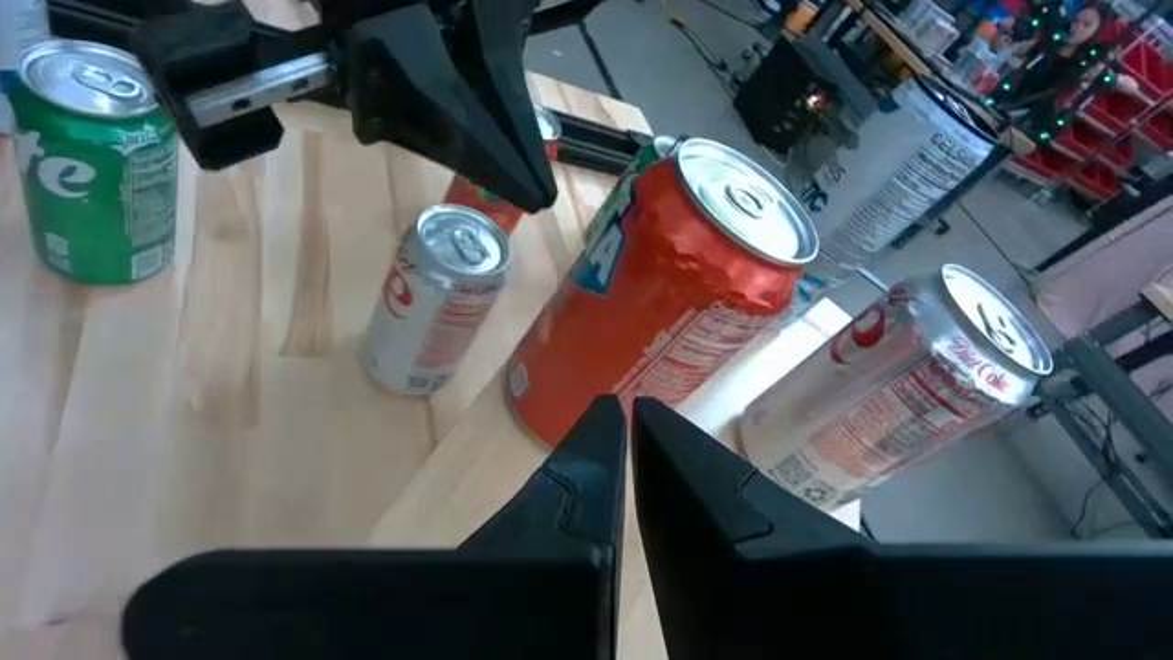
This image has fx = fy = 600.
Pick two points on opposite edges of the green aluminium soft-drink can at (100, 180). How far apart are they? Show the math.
Real span ~ 12.5 cm
Endpoints: (84, 42), (112, 282)
Apparent span = sqrt((112 - 84)**2 + (282 - 42)**2) = 242 px
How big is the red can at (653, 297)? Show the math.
Real span ~ 12.9 cm
Endpoints: (521, 422), (776, 182)
Apparent span = sqrt((776 - 521)**2 + (422 - 182)**2) = 350 px
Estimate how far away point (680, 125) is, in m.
3.126
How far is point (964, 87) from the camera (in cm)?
296.7
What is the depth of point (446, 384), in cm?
41.5
